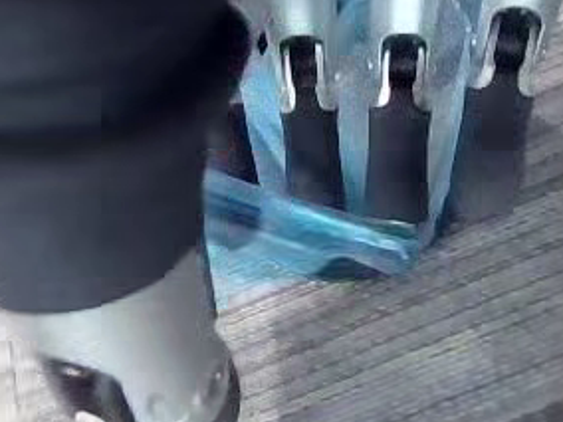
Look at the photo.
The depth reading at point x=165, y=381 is 15.2 cm.
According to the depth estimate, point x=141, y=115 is 7.2 cm from the camera.
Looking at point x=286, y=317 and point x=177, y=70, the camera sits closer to point x=177, y=70.
